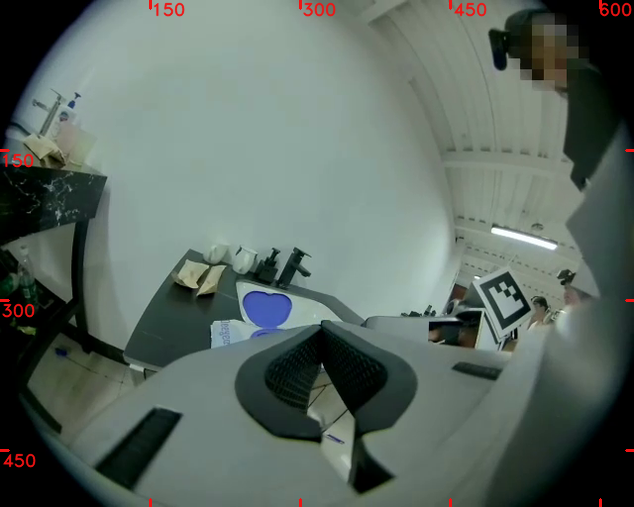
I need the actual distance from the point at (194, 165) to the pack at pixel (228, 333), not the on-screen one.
About 53.1 cm, straight-line.
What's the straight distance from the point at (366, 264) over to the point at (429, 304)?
Straight line: 275.5 cm.
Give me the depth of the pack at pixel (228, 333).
Approximately 19.7 cm.
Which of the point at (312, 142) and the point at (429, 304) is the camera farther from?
I'd go with the point at (429, 304).
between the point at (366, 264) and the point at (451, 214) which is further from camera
The point at (451, 214) is further away.
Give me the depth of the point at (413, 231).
131.2 cm from the camera.
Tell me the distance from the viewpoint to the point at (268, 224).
I'd say 58.1 cm.
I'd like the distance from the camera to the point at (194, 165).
Close to 37.4 cm.
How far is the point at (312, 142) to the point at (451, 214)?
My estimate is 287.6 cm.
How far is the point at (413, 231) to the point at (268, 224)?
Somewhere around 135.0 cm.
